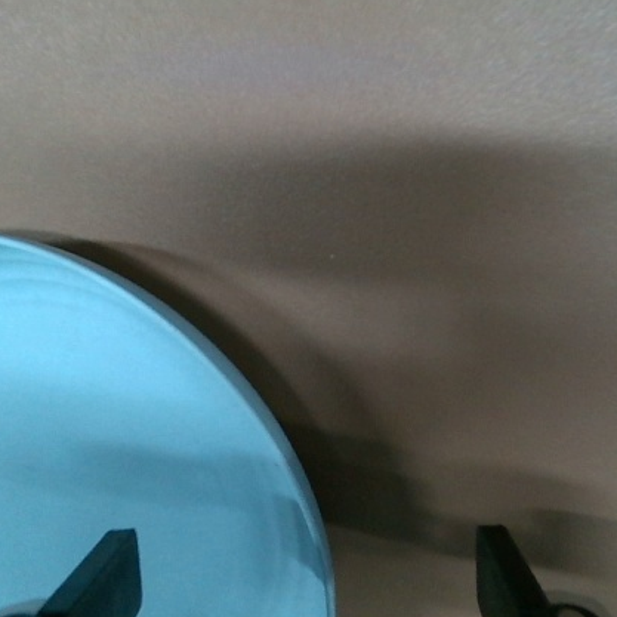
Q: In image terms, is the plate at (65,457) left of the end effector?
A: Yes.
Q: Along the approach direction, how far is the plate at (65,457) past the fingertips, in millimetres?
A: Roughly 31 mm.
